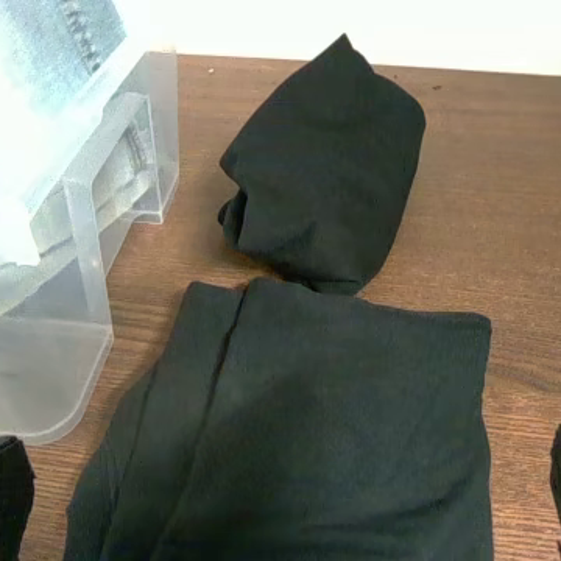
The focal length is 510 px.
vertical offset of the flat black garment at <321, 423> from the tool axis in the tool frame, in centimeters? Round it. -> down 8
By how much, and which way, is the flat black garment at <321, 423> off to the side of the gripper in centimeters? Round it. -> right 2
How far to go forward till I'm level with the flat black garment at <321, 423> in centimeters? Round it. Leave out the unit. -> 11
